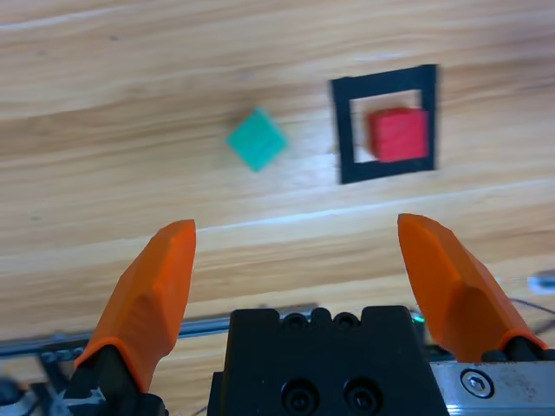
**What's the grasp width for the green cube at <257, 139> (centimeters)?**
4.2 cm

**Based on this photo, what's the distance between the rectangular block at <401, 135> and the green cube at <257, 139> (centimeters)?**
12.5 cm

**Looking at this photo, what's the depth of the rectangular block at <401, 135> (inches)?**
11.7 in

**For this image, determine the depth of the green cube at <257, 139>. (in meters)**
0.296 m

